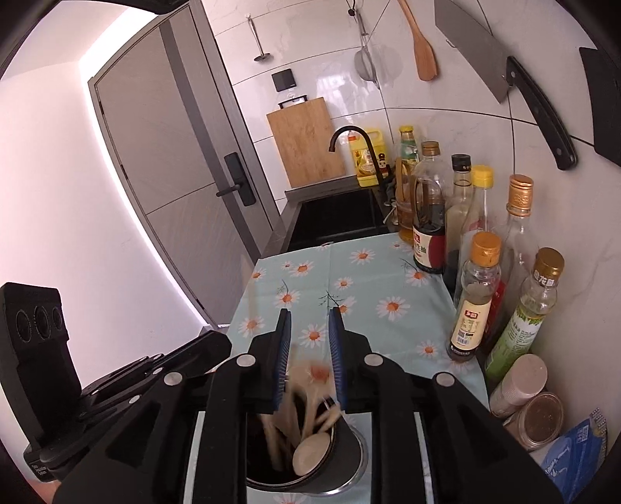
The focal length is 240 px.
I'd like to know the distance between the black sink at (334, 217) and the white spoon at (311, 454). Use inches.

34.0

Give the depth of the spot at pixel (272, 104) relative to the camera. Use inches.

33.9

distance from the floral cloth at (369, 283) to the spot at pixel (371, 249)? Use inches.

5.1

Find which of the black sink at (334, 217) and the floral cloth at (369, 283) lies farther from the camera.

black sink

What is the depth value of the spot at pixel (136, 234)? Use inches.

50.5

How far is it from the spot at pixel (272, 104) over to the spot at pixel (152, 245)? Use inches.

47.1

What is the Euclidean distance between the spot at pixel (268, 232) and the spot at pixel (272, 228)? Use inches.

1.4

